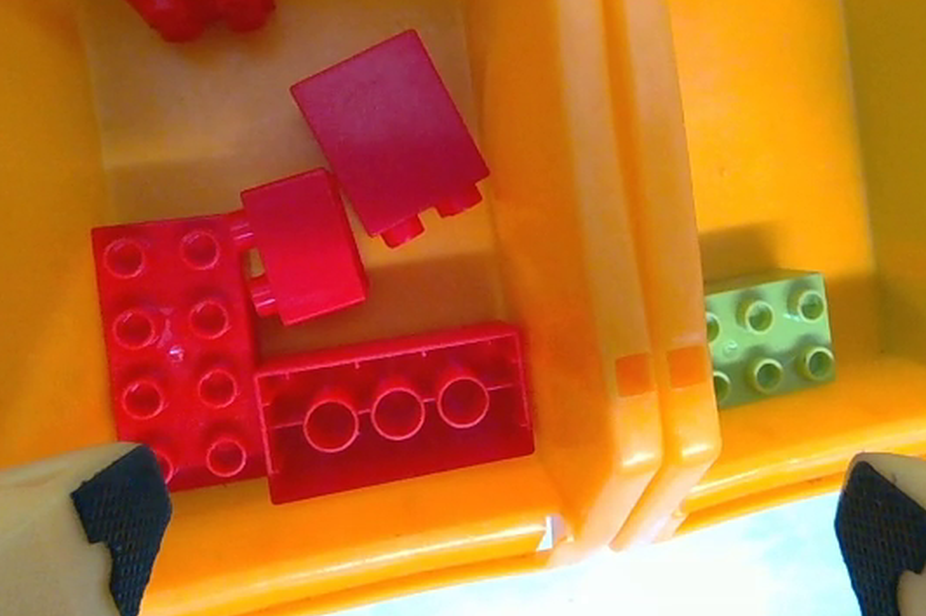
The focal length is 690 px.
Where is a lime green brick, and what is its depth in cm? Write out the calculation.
Location: (766, 319)
Opposite edges: (758, 275), (780, 394)
Apparent span = √((780 - 758)² + (394 - 275)²) = 121 px
Real span ≈ 3.3 cm
Distance = focal length × real span / apparent span = 690 × 3.3 / 121 = 18.8 cm
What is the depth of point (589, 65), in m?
0.119
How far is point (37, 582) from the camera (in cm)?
7.0
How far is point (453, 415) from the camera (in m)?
0.168
